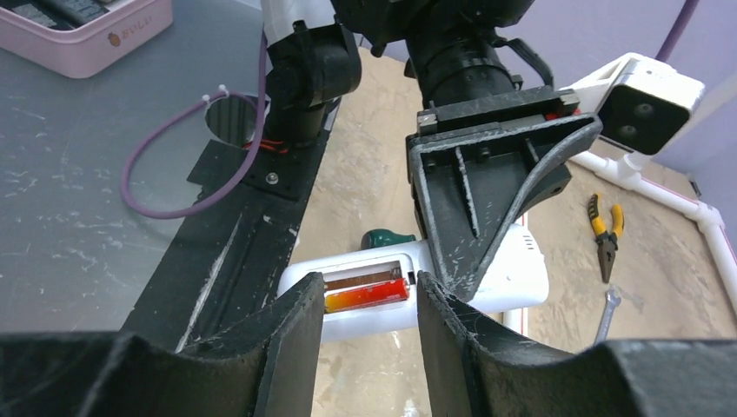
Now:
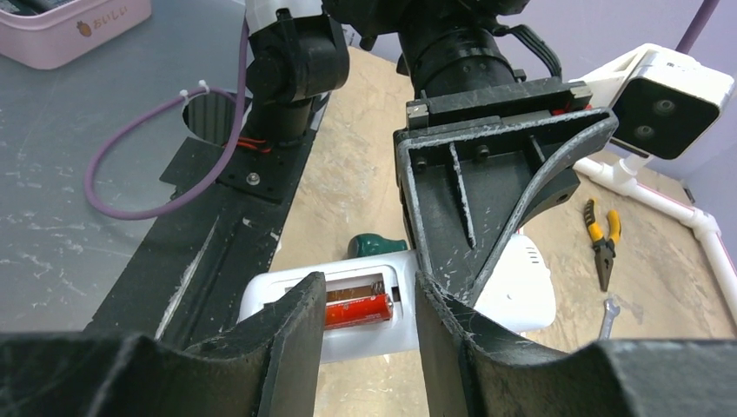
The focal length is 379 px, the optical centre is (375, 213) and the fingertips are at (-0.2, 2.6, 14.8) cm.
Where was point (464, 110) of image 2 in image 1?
[467, 118]
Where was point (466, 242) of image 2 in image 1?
[471, 233]
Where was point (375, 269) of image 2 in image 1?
[392, 257]
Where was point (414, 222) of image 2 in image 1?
[426, 216]
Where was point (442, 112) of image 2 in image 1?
[449, 119]
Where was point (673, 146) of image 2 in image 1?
[654, 143]
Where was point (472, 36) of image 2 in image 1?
[474, 47]
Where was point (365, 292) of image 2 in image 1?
[385, 277]
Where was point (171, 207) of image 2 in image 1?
[200, 206]
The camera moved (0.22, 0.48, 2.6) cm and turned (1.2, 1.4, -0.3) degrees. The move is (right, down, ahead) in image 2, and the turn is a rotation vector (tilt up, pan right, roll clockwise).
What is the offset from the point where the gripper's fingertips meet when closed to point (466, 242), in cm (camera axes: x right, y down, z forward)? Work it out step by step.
Same point in image 1: (471, 233)
Lens distortion: small
Without the rotation = (471, 233) rotated by (-1.2, -1.4, 0.3) degrees = (461, 241)
Shift in x = 461 - 466 = -5 px, too small to triangulate
Depth by eye ≈ 16.2 cm
Right of the camera = (x - centre x) * depth / focal length = (466 - 375) * 16.2 / 379 = 3.9 cm
Down from the camera = (y - centre y) * depth / focal length = (242 - 213) * 16.2 / 379 = 1.2 cm
Offset = (right, down, depth) - fingertips = (3.9, 1.2, 16.2) - (-0.2, 2.6, 14.8) = (4.1, -1.4, 1.4) cm
Between the fingers? no
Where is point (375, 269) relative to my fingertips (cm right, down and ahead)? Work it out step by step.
Same point in image 1: (392, 257)
Lens distortion: small
Without the rotation = (392, 257) rotated by (-1.2, -1.4, 0.3) degrees = (383, 265)
Shift in x = 383 - 375 = 8 px, too small to triangulate
Depth by eye ≈ 17.1 cm
Right of the camera = (x - centre x) * depth / focal length = (375 - 375) * 17.1 / 379 = 0.0 cm
Down from the camera = (y - centre y) * depth / focal length = (269 - 213) * 17.1 / 379 = 2.5 cm
Offset = (right, down, depth) - fingertips = (0.0, 2.5, 17.1) - (-0.2, 2.6, 14.8) = (0.2, -0.1, 2.3) cm
Between the fingers? no
